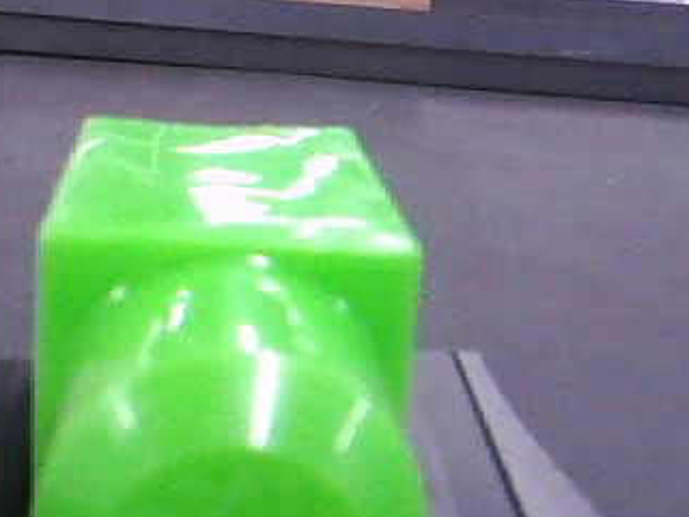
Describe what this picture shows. A close-up of a shiny bright green object, with a boxy back part and a rounded front part, in front of a dark grey surface.
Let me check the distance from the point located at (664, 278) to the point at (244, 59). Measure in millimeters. 445
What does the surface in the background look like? It is a plain, dark grey, flat surface with a dark raised edge along the far side.
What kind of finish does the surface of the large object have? It is smooth and shiny, with bright white reflections on it.
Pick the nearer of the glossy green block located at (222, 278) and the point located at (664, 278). glossy green block
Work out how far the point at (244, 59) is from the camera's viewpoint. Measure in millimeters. 1009
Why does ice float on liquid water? Ice floats because it is less dense than liquid water.
